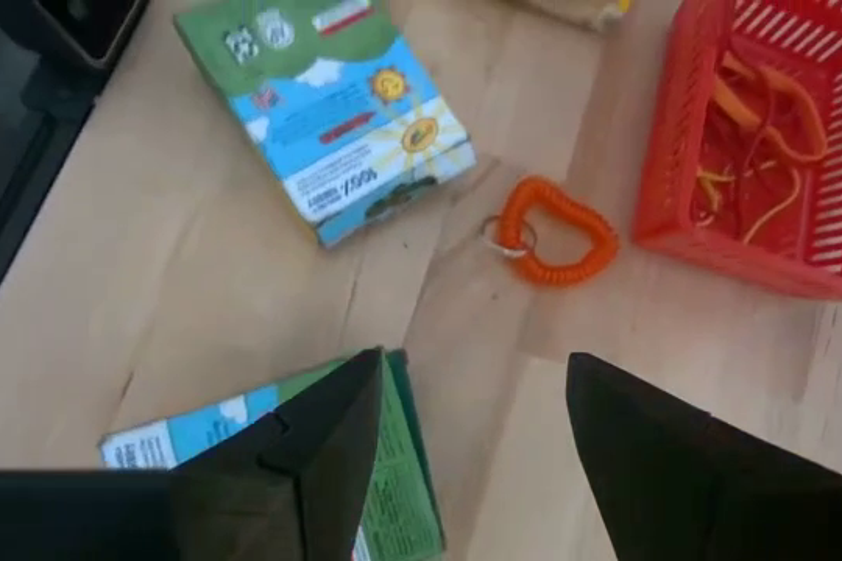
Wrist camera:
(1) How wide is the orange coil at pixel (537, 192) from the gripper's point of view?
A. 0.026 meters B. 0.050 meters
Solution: B. 0.050 meters
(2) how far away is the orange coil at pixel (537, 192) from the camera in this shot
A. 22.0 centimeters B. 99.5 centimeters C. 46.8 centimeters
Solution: A. 22.0 centimeters
